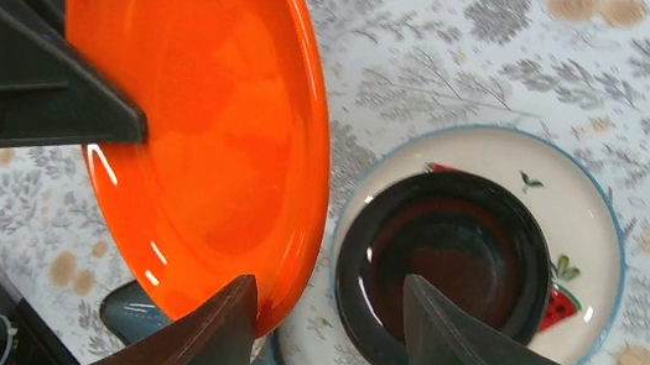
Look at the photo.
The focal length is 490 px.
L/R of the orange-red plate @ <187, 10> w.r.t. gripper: left
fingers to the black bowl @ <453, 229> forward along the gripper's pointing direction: 14.1 cm
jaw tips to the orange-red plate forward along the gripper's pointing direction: 7.8 cm
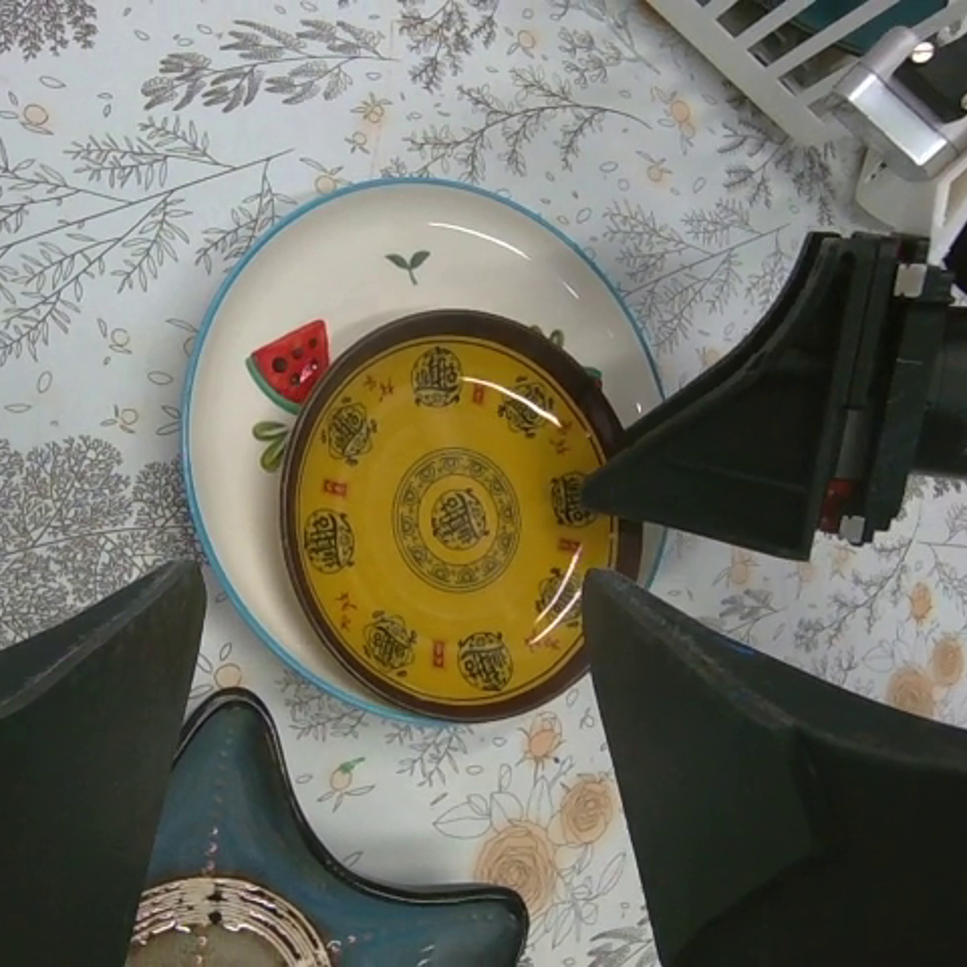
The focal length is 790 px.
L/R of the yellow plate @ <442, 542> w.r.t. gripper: right
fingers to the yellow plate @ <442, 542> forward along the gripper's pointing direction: 9.4 cm
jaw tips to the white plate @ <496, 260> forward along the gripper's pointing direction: 19.5 cm
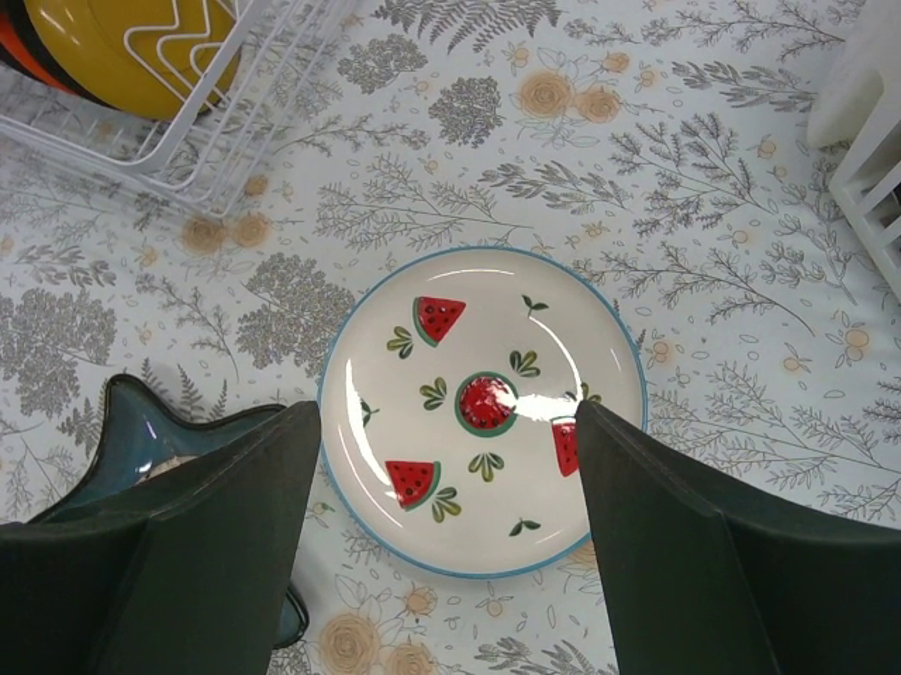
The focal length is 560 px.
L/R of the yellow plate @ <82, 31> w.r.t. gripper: left
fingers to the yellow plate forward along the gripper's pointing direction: 33.7 cm
